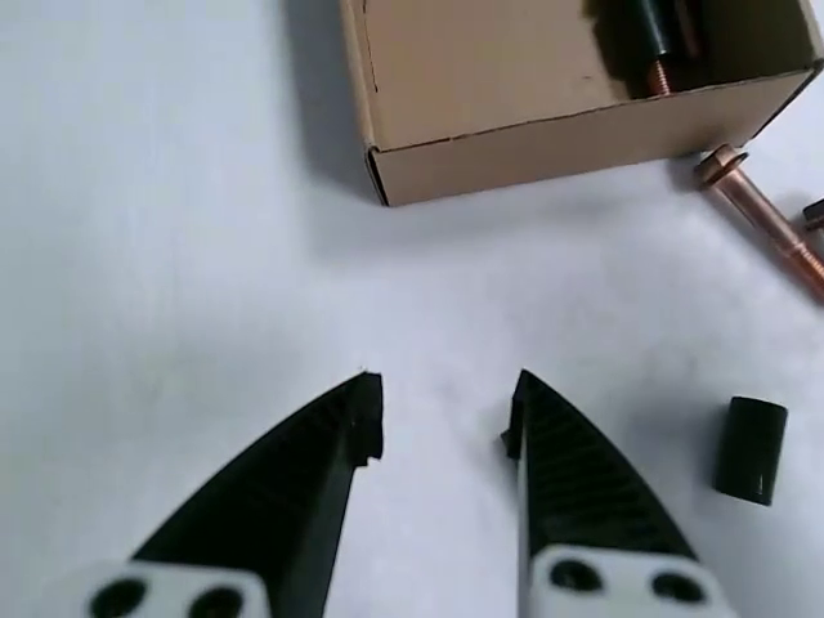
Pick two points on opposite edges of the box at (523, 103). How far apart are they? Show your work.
Physical size ≈ 15.2 cm
Endpoints: (355, 103), (788, 103)
Apparent size = 788 − 355 = 433 px
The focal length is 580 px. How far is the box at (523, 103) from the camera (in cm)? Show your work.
Distance from the camera = focal length × physical size / apparent size = 580 × 15.2 / 433 = 20.4 cm
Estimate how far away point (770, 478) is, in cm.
19.7
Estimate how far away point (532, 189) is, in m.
0.241
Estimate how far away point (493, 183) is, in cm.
23.4
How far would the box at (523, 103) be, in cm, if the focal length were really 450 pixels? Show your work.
Distance from the camera = focal length × physical size / apparent size = 450 × 15.2 / 433 = 15.8 cm
